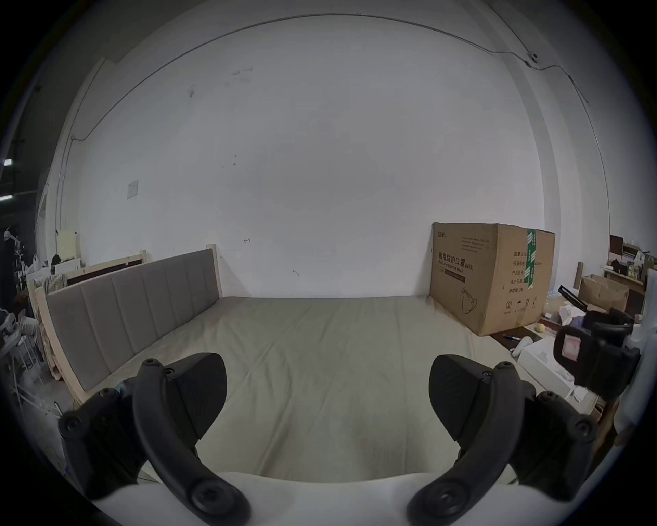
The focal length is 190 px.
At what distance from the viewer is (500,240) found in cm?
58.2

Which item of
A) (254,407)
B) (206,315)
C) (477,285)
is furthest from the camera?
(206,315)

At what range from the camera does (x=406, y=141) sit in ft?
3.551

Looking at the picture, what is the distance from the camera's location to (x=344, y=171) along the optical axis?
1147 millimetres

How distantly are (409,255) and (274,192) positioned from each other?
98.5cm

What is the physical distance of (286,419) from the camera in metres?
0.376

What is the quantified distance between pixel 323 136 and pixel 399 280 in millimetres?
1092

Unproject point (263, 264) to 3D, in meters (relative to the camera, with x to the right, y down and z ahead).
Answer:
(-0.443, 0.007, 1.270)

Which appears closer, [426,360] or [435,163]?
[426,360]

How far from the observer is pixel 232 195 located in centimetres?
119.1

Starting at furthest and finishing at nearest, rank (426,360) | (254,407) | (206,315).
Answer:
(206,315), (426,360), (254,407)

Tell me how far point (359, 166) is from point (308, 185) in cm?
35.2

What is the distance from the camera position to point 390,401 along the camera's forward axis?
422 millimetres

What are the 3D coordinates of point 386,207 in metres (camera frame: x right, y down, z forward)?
(0.369, -0.364, 1.177)

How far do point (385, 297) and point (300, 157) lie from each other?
107.3cm

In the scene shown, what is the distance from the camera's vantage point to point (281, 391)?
0.472m

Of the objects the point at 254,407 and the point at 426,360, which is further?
the point at 426,360

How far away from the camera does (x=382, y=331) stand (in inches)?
31.75

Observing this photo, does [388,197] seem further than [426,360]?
Yes

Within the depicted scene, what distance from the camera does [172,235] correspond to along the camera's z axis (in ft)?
4.122

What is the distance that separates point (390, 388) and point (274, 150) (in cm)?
140.6

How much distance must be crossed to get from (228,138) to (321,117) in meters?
0.688

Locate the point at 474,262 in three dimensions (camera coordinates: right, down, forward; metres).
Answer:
(0.683, -0.006, 0.750)
